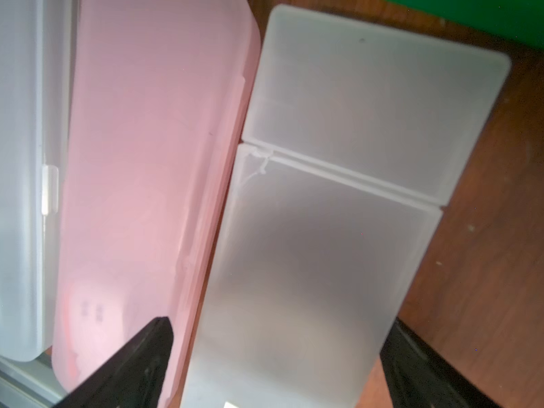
> What's the camera depth reading for the point at column 363, row 335, in meters? Just the number.
0.097
> Estimate depth: the point at column 173, row 165. (in meters) Just the number.
0.102
> Depth reading at the point at column 250, row 152, in meters? Just the number.
0.096
> Measure the straight-line distance from the point at column 250, row 152 to the point at column 442, row 267. (in meters) Just the number.
0.094
> What is the distance between the point at column 437, row 192 and the point at column 472, row 153, measured point to point, in meters? Just the number.
0.021
